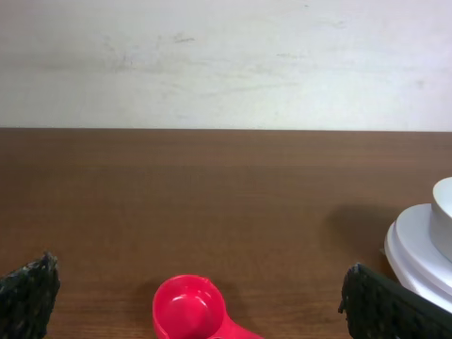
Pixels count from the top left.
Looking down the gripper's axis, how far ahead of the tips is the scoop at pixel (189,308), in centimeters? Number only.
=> 11.3
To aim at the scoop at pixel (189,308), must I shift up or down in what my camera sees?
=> down
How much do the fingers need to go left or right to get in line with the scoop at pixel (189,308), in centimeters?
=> left by 1.3
